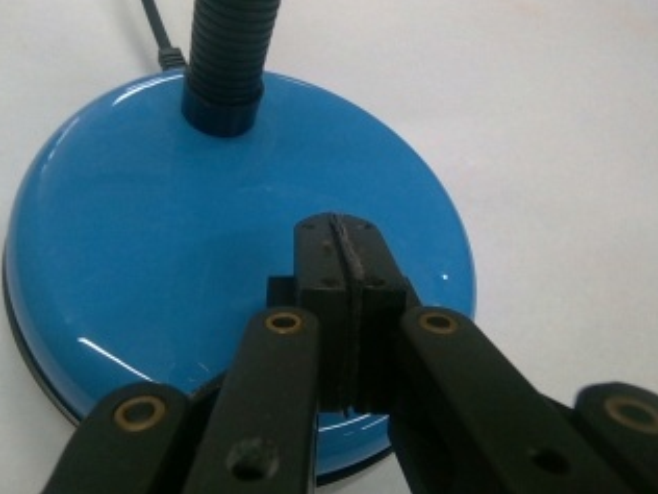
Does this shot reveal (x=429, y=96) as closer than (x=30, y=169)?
No

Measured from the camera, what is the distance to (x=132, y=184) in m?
0.12

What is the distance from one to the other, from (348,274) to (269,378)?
0.095ft

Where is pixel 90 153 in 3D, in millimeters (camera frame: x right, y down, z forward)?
(-67, -27, 121)

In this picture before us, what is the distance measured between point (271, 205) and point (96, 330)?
0.06m

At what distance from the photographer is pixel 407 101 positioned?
22.6 centimetres

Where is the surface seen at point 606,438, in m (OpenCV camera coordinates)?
(0.032, 0.022, 0.056)

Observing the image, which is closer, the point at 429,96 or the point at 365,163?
the point at 365,163

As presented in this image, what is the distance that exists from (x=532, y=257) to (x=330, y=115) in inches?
3.97

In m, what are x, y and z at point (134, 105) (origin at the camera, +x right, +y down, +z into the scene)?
(-0.061, -0.044, 0.136)

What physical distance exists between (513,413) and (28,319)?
0.10 metres

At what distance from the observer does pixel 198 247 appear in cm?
11.6

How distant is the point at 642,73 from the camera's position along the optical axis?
331 millimetres

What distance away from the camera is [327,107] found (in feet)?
0.53

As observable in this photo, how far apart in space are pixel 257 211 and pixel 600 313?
0.14m

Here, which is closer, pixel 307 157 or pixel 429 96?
pixel 307 157

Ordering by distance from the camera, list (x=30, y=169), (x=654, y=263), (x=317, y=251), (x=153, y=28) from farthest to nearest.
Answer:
1. (x=654, y=263)
2. (x=153, y=28)
3. (x=30, y=169)
4. (x=317, y=251)

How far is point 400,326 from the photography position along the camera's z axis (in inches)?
2.90

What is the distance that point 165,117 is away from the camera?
13.7 centimetres

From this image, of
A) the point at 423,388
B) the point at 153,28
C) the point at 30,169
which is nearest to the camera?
the point at 423,388

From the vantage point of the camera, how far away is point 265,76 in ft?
0.53

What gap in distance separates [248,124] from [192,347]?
0.07m

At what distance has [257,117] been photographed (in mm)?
149
